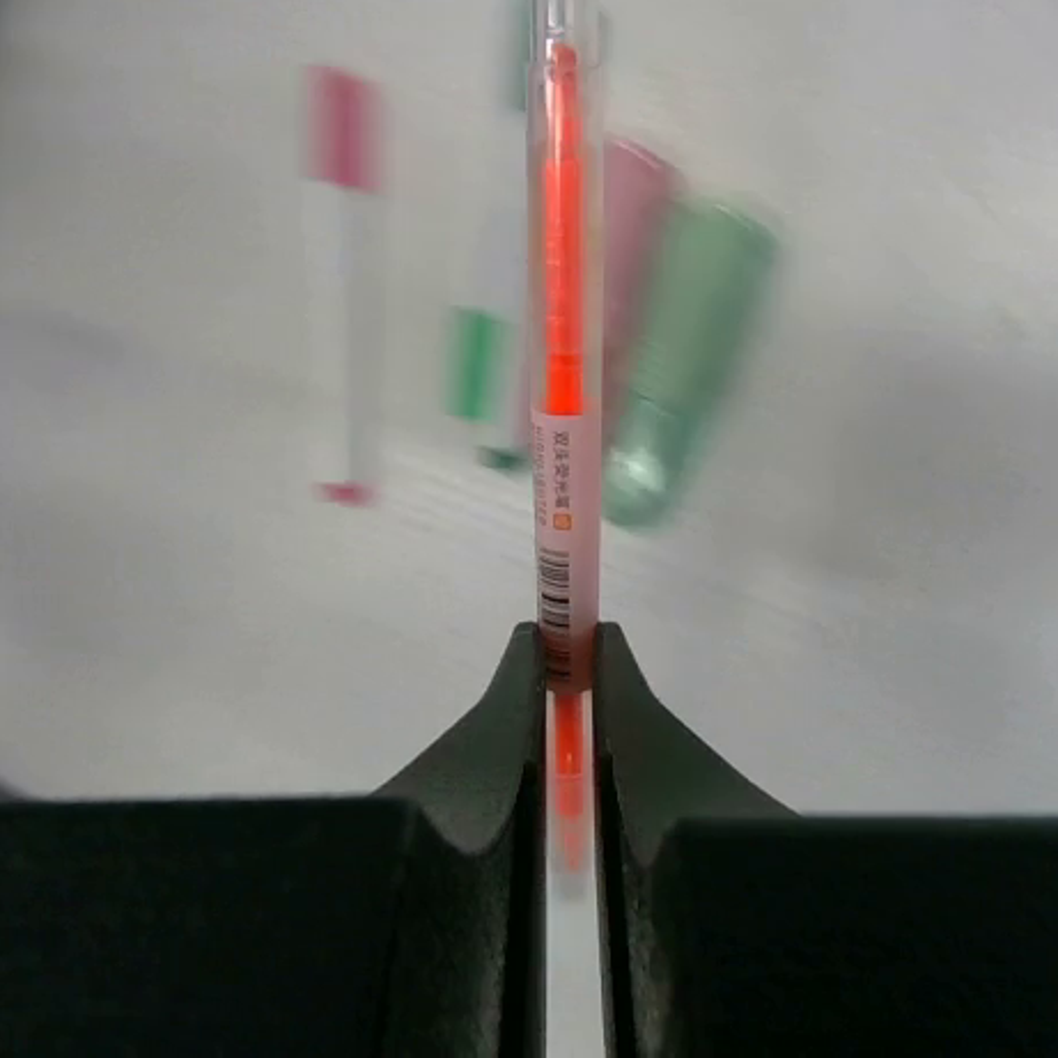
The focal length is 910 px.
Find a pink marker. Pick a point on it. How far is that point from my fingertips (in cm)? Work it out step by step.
Where the fingertips would meet: at (574, 630), depth ~ 14.9 cm
Pink marker: at (343, 152), depth ~ 23.8 cm
Forward = object depth - fingertip depth = 23.8 - 14.9 = 8.9 cm
Right of the fingertips ~ -6.2 cm
Down from the fingertips ~ -11.6 cm
Straight-line distance = sqrt(forward**2 + right**2 + down**2) = sqrt(8.9**2 + (-6.2)**2 + (-11.6)**2) = 15.9 cm
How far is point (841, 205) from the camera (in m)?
0.201
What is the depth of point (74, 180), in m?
0.271
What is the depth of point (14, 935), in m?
0.031
